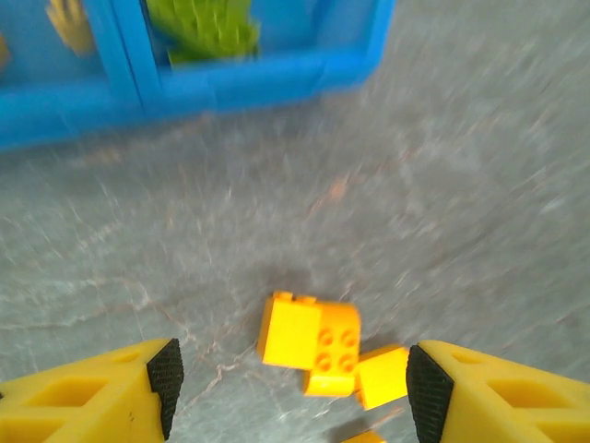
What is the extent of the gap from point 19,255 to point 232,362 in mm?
149

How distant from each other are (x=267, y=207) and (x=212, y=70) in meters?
0.098

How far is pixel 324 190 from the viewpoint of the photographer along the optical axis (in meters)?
0.276

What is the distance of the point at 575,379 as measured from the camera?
302 mm

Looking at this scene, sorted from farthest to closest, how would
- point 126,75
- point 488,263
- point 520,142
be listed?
point 520,142 > point 488,263 > point 126,75

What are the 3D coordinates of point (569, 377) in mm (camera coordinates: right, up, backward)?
(233, -129, -301)

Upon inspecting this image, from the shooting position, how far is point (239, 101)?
0.243 m

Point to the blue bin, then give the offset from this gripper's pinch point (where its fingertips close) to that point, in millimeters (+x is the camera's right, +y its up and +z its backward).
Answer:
(268, 77), offset (-15, 124, -129)

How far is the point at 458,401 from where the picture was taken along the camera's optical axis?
0.068m

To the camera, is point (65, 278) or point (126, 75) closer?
point (126, 75)

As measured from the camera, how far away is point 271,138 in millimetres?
272

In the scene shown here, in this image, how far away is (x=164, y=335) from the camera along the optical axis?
234 mm

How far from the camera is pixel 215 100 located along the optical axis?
230 millimetres

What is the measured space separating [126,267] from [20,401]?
0.186 m

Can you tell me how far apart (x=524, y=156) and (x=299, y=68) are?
0.761 feet

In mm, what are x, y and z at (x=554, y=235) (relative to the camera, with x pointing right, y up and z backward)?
(235, -12, -320)

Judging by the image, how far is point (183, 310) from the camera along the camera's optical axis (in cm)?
23.9

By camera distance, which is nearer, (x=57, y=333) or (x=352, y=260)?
(x=57, y=333)
